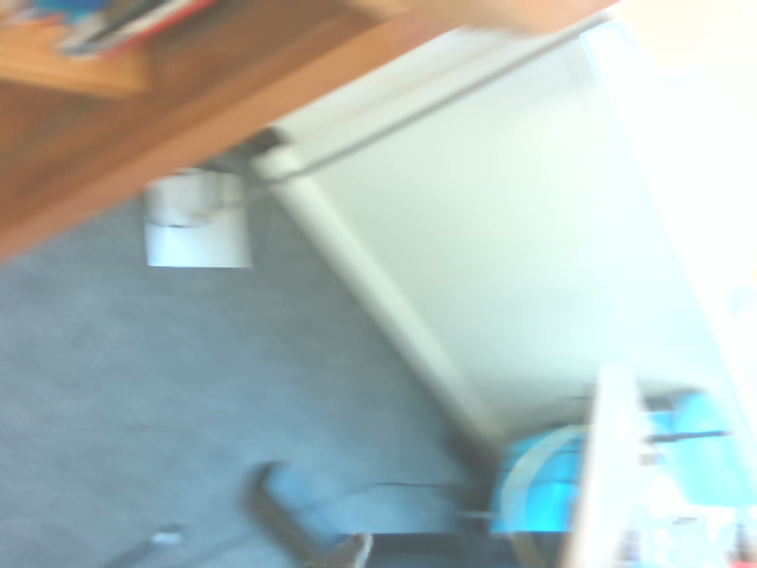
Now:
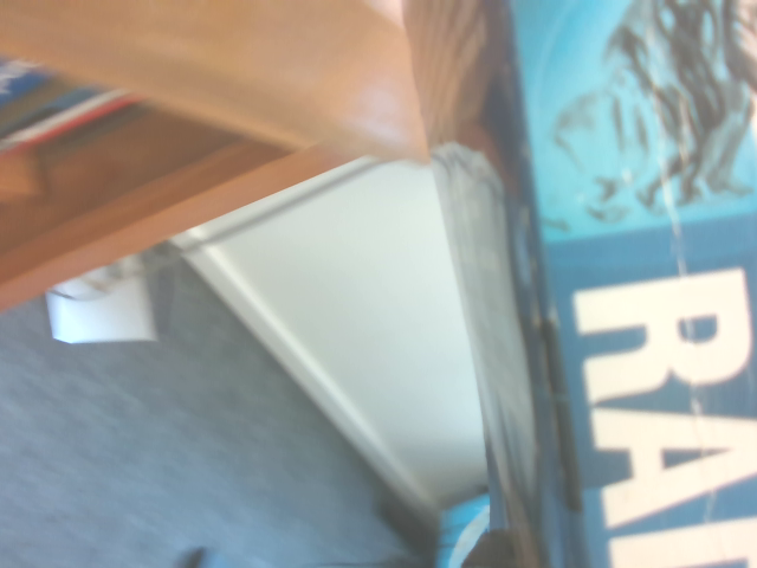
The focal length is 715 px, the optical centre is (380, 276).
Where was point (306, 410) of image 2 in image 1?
[386, 345]
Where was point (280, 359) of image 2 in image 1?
[361, 295]
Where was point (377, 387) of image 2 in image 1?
[456, 325]
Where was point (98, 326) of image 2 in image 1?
[189, 256]
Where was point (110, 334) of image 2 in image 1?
[200, 264]
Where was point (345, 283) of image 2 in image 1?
[425, 220]
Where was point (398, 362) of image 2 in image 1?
[476, 301]
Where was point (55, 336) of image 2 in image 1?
[149, 263]
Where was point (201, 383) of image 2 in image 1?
[285, 315]
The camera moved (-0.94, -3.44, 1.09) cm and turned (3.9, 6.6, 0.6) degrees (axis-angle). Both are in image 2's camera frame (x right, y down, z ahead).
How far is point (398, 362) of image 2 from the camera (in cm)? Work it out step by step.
Same point in image 1: (476, 301)
Lens distortion: small
Without the rotation = (476, 301) rotated by (-3.9, -6.6, -0.6) degrees = (394, 349)
Disparity in y = 349 - 362 = -13 px
Pixels from centre = 349 - 276 = 73 px
Depth = (focal length × move down - pixels from centre × move ahead) / disparity = (715 × (-3.44) - 73 × 1.09) / (-13) = (-2459.6 - 79.57) / (-13) = -2539.17 / (-13) = 195.3 cm
